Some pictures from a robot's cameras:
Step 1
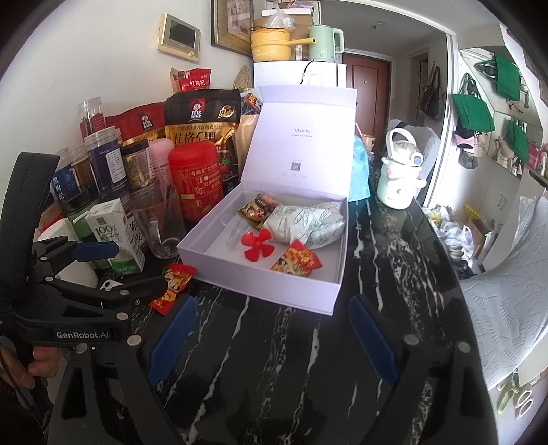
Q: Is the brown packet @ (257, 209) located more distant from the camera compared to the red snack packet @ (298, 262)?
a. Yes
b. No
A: a. Yes
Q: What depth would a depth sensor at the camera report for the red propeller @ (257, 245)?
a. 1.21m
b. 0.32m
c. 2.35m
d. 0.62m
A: b. 0.32m
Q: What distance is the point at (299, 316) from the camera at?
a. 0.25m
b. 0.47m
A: a. 0.25m
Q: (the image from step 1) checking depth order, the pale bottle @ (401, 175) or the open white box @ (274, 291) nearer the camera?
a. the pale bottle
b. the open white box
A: b. the open white box
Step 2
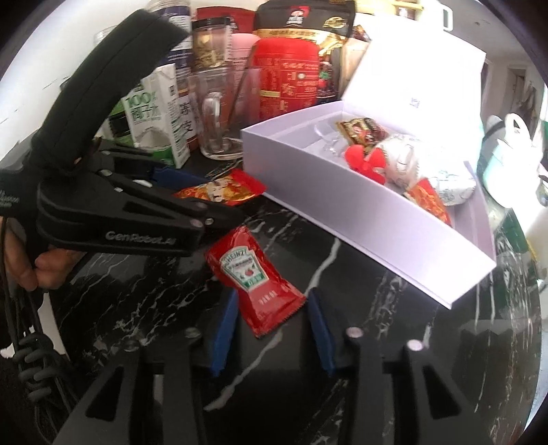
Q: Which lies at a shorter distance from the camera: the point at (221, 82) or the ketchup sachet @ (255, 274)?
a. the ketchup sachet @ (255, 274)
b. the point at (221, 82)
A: a. the ketchup sachet @ (255, 274)
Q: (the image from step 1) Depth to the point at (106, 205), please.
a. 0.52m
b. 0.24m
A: b. 0.24m
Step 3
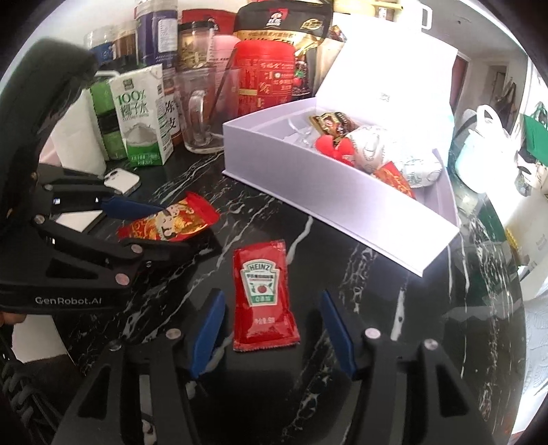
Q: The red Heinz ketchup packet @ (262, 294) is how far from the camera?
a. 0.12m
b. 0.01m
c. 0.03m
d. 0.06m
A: a. 0.12m
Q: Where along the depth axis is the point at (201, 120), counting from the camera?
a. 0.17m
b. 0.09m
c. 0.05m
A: a. 0.17m
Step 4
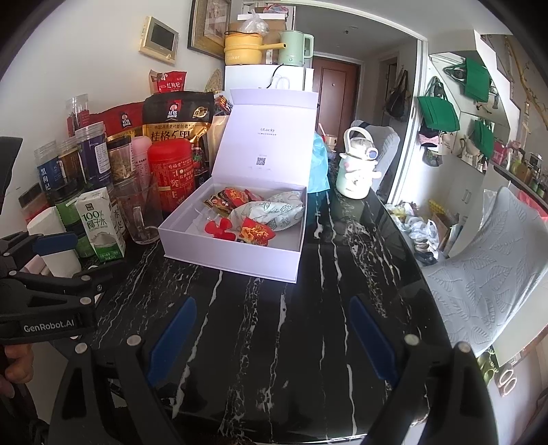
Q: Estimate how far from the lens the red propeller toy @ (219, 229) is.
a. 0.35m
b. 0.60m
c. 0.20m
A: a. 0.35m
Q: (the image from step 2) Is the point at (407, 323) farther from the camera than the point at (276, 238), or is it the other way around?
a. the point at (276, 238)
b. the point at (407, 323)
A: a. the point at (276, 238)
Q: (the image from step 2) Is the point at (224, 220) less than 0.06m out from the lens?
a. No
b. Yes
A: a. No
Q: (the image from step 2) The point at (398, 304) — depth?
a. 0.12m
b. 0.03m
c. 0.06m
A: a. 0.12m
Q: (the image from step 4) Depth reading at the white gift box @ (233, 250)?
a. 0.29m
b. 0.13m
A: a. 0.29m
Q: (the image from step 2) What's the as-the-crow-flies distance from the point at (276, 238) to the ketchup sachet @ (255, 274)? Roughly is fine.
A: 0.04m
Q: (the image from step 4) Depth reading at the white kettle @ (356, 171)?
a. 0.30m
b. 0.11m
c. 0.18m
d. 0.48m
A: d. 0.48m
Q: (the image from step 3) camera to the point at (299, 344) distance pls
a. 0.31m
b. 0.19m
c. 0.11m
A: c. 0.11m
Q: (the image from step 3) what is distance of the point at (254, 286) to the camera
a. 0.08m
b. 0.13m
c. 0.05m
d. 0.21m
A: b. 0.13m
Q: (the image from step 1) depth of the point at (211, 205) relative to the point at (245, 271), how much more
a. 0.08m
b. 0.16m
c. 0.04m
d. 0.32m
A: b. 0.16m
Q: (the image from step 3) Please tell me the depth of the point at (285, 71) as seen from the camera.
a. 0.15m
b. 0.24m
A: b. 0.24m
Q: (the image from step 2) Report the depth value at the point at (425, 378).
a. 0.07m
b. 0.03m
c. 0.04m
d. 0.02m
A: c. 0.04m
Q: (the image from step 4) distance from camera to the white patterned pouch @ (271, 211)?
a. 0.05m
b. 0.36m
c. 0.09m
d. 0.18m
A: b. 0.36m
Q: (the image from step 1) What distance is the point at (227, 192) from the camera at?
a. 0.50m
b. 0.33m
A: a. 0.50m
